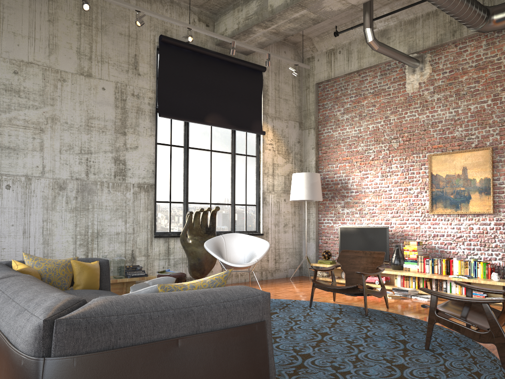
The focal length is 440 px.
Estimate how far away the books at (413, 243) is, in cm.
780.1
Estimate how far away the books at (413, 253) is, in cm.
778.8
